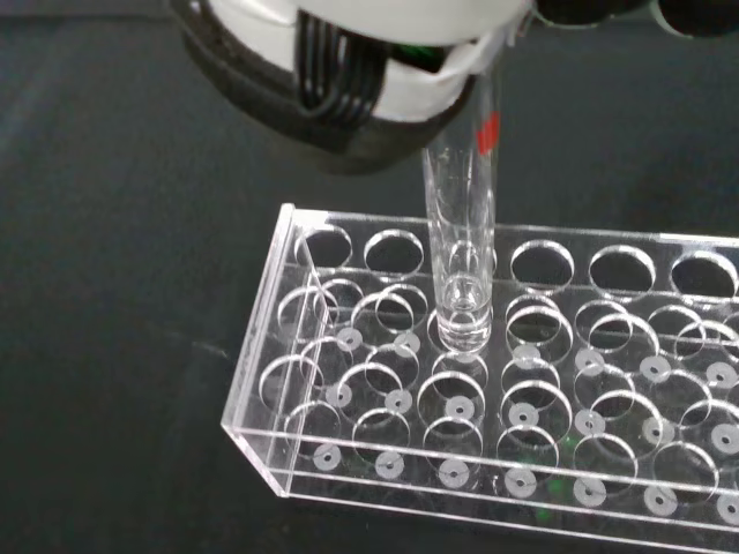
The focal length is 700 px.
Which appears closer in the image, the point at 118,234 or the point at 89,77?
the point at 118,234

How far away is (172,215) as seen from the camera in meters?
0.341

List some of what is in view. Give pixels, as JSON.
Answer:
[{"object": "clear plastic rack", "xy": [345, 462]}, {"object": "slim clear glass test tube", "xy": [460, 247]}]

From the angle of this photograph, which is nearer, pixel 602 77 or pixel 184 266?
pixel 184 266

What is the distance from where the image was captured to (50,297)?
0.323 meters

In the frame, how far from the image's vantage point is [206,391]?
0.291 m

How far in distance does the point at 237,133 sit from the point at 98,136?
0.074 m

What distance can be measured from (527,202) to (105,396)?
7.95 inches

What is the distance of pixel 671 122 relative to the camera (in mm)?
340

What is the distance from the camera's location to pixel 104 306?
318 mm

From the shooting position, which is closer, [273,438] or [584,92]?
[273,438]

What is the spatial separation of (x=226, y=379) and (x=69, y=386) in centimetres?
6.7

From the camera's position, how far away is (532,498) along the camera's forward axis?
0.253 metres

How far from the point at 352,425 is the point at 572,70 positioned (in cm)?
21.8

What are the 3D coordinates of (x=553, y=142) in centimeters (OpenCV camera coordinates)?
(8.7, -6.5, 34.0)

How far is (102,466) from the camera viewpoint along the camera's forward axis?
0.279 meters

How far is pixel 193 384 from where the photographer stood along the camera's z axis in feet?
0.961

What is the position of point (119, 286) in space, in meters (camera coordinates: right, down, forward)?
(-0.115, 0.004, 0.323)
